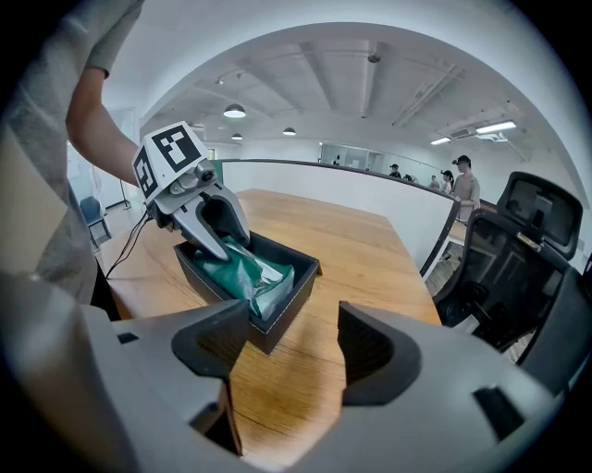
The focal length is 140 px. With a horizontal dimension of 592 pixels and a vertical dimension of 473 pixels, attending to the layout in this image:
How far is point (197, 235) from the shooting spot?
15.8 cm

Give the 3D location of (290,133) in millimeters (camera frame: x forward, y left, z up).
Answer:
(5136, 313, 4177)

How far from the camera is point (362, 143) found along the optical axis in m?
4.661

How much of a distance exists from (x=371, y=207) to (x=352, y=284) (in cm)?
73.0

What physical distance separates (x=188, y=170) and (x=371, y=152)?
629.2 cm

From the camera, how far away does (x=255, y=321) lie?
0.119 metres

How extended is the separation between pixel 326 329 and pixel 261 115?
300.98 inches

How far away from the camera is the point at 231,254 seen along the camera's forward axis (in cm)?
19.6

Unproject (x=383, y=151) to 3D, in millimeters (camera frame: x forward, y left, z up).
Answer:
(4495, -3313, 3197)

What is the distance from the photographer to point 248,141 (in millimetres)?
5942

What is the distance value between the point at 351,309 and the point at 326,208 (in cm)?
77.6

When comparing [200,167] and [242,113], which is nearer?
[200,167]

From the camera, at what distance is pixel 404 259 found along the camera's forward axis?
404 mm

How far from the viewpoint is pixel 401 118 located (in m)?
3.523

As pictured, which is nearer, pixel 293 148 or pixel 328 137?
pixel 328 137

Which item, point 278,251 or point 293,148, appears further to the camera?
point 293,148

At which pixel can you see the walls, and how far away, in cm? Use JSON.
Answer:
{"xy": [277, 315], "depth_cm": 12.7}

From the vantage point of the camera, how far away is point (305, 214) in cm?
66.6
